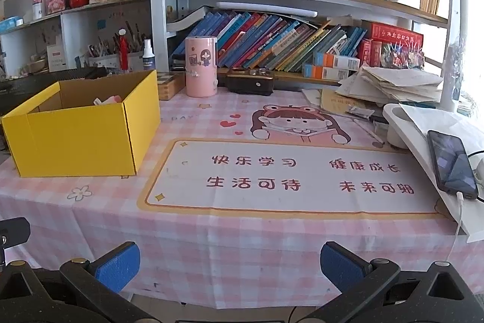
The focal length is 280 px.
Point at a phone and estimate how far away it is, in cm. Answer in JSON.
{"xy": [451, 161], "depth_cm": 34.5}
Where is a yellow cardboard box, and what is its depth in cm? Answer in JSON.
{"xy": [85, 134], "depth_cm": 37.1}
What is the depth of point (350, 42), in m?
0.78
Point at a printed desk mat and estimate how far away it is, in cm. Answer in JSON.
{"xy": [291, 175], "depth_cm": 42.3}
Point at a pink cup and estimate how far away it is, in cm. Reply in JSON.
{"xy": [201, 66], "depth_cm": 68.6}
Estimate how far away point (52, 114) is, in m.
0.35
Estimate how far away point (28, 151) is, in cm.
38.1
